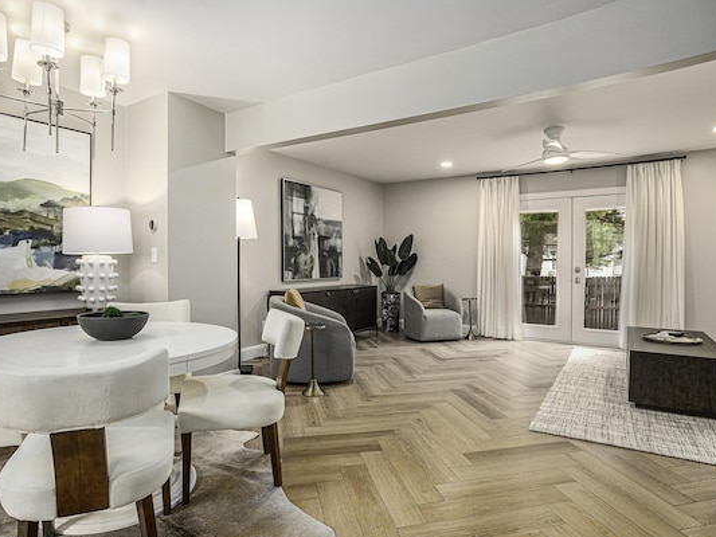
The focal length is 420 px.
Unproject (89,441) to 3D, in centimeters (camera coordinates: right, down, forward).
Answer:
(-77, 49, 122)

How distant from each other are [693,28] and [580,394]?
2758 mm

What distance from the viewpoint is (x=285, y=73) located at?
314 cm

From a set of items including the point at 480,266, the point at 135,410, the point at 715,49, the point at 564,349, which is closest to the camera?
the point at 135,410

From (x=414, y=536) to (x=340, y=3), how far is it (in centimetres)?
262

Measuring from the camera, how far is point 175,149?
3553mm

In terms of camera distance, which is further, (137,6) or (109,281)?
(109,281)

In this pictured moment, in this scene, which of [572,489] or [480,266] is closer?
[572,489]

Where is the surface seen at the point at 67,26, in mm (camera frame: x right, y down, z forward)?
(-1666, -1393, 2492)

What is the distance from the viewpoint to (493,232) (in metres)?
6.30

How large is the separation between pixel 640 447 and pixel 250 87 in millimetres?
3731

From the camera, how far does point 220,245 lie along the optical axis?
3.98 metres

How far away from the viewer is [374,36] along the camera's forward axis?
8.64 ft

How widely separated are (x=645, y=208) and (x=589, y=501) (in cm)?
456

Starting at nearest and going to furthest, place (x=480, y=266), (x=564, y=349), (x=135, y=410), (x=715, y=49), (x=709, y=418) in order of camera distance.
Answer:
(x=135, y=410) < (x=715, y=49) < (x=709, y=418) < (x=564, y=349) < (x=480, y=266)

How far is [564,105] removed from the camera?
3.64 m

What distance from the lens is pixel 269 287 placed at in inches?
204

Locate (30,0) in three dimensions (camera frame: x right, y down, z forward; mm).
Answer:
(-1710, -1399, 2270)

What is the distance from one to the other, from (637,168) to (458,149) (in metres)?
2.40

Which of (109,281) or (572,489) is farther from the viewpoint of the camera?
(109,281)

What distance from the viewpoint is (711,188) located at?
16.5 ft

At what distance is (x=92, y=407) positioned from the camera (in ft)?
3.86

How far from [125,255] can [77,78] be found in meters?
1.43
